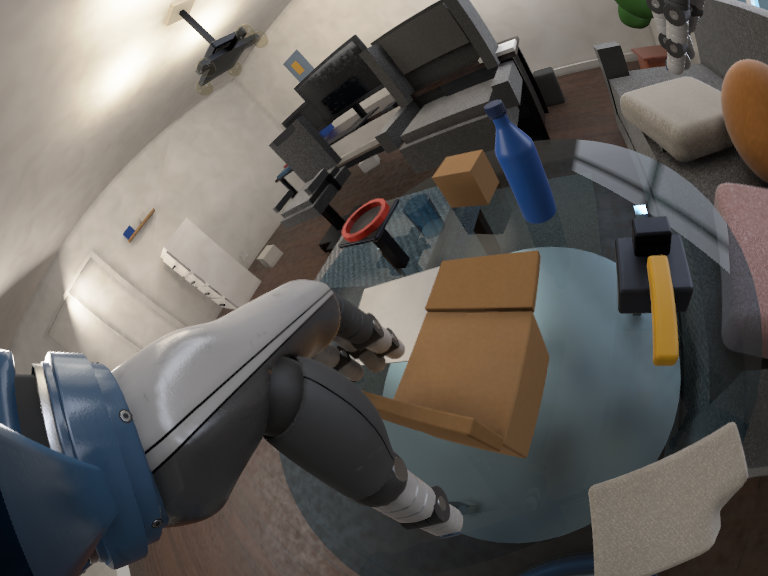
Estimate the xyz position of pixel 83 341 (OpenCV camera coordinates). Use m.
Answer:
(-4.127, 0.735, 2.497)

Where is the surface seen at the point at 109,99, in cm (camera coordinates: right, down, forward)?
(-247.8, -170.2, 142.7)

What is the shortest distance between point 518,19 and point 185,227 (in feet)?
14.772

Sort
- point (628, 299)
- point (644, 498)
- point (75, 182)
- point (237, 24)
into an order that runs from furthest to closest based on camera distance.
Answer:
point (237, 24) → point (75, 182) → point (628, 299) → point (644, 498)

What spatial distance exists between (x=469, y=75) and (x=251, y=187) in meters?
4.097

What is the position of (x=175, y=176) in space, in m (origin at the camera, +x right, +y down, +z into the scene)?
(-3.223, -1.724, 3.545)

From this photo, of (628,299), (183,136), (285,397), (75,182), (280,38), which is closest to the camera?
(285,397)

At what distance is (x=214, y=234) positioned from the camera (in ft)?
13.363

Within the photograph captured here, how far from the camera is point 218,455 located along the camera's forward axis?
6.3 cm

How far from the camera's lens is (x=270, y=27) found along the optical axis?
301.3 centimetres

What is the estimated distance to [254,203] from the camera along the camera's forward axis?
180.00 inches

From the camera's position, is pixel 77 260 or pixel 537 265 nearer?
pixel 537 265

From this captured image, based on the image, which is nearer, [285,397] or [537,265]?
[285,397]

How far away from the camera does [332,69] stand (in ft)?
6.483

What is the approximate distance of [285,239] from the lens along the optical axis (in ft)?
13.363

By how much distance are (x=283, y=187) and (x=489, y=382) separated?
545.9 cm

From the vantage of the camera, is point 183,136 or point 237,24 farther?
point 183,136

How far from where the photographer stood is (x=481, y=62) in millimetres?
1445

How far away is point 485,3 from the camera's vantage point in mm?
2032

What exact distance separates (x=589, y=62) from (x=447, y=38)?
83.45 inches

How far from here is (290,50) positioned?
3.345m

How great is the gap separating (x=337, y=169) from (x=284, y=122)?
1.224 m

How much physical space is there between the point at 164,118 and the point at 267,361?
495.7cm
